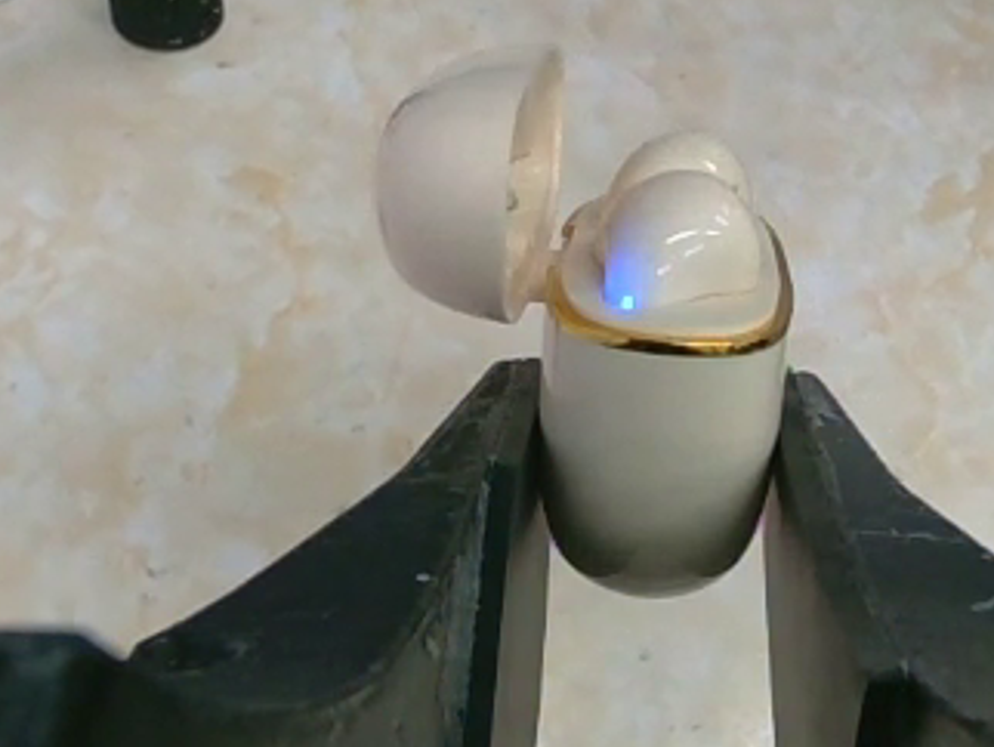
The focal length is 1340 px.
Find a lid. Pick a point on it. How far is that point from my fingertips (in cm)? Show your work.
Where the fingertips would meet: pixel (651, 408), depth ≈ 14.9 cm
Lid: pixel (470, 134), depth ≈ 11.2 cm
Ahead = object depth − fingertip depth = 11.2 − 14.9 = -3.7 cm
Right of the fingertips ≈ -1.5 cm
Down from the fingertips ≈ -2.8 cm
Straight-line distance = √(ahead² + right² + down²) = √((-3.7)² + (-1.5)² + (-2.8)²) = 4.9 cm
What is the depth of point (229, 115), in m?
0.455
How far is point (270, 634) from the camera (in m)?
0.077
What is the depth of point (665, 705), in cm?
34.5
